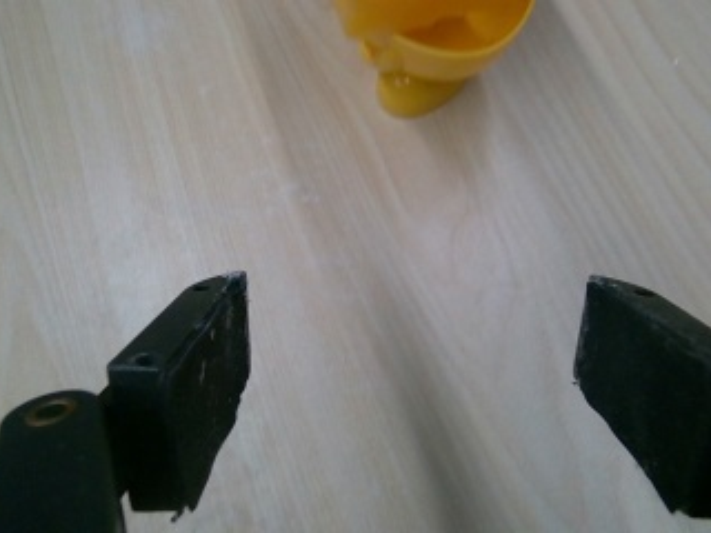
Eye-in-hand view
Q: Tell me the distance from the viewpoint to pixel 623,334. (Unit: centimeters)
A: 8.4 centimeters
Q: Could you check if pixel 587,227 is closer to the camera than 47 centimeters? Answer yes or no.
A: Yes
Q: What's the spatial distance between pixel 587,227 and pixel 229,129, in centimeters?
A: 15.8 centimeters
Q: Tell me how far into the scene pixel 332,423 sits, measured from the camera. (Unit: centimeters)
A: 17.7 centimeters
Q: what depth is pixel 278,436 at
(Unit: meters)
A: 0.178 meters
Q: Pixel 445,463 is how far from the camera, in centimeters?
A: 17.1 centimeters
